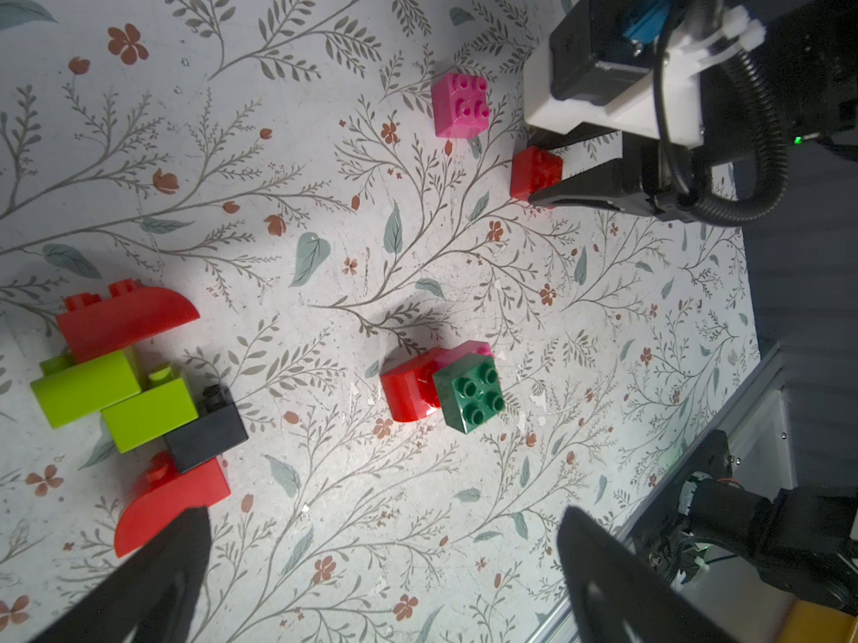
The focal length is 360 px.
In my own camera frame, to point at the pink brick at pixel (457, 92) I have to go up.
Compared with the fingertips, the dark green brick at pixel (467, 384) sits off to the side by five centimetres to the right.
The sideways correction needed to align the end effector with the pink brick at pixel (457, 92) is five centimetres to the right.
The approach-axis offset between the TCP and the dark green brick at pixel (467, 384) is ten centimetres.
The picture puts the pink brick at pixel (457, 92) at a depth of twenty-four centimetres.
